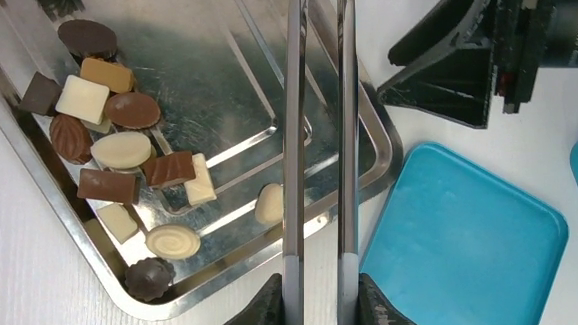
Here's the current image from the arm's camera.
the lid at column 465, row 249 lateral offset	right 13 cm
depth of the lid at column 465, row 249	39 cm
